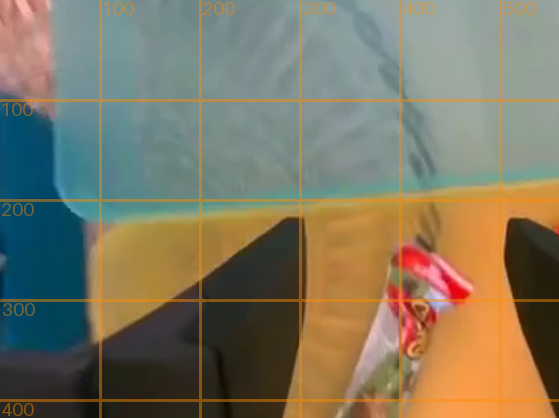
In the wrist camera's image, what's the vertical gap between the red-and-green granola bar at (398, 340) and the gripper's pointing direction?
0.105 m down.

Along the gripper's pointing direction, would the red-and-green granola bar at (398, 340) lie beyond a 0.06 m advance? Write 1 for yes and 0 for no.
1

